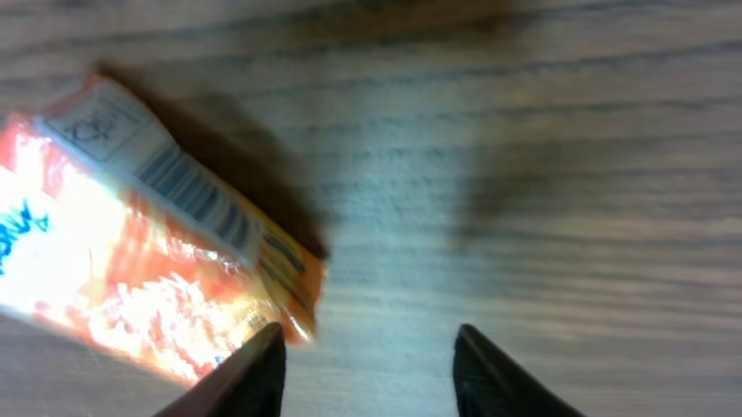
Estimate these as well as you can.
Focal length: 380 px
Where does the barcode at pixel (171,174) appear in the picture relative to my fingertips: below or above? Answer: The barcode at pixel (171,174) appears above the fingertips in the picture.
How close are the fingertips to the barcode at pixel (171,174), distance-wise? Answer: 6.1 centimetres, roughly.
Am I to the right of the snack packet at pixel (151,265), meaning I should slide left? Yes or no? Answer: Yes
